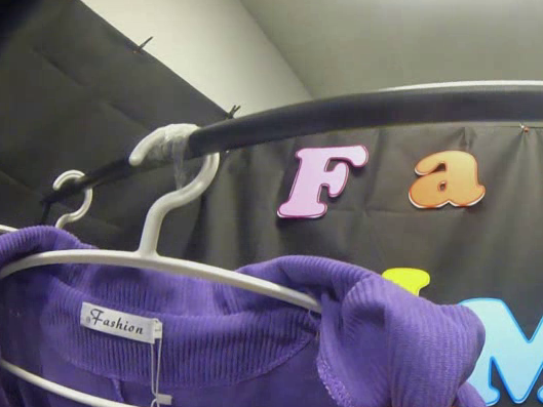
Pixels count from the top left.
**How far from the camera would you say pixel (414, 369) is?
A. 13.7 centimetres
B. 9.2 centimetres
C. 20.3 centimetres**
B. 9.2 centimetres

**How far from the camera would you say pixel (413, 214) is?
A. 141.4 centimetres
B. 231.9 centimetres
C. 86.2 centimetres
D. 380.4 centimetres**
C. 86.2 centimetres

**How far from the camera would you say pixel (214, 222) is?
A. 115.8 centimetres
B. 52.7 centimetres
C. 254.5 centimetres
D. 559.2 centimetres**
A. 115.8 centimetres

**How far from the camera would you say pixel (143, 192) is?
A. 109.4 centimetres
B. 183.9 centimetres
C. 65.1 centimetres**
A. 109.4 centimetres

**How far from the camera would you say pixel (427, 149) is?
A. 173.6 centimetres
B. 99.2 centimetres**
B. 99.2 centimetres

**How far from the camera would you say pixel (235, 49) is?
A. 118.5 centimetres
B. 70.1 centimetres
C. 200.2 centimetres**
C. 200.2 centimetres

